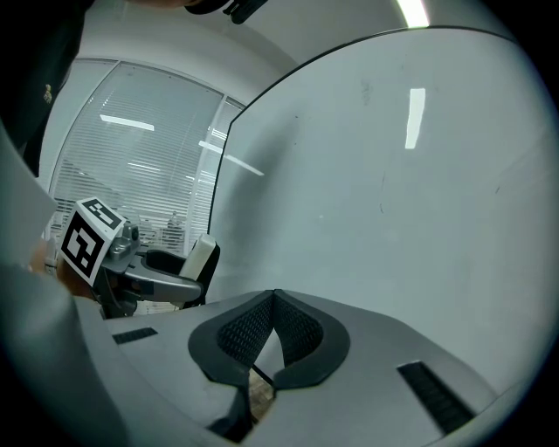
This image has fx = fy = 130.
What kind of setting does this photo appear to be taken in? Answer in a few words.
An indoor office or lab
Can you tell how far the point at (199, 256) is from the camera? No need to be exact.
Roughly 16 cm
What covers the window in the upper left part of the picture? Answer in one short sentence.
Horizontal slatted blinds cover the window.
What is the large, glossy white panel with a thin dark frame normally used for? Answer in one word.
Writing
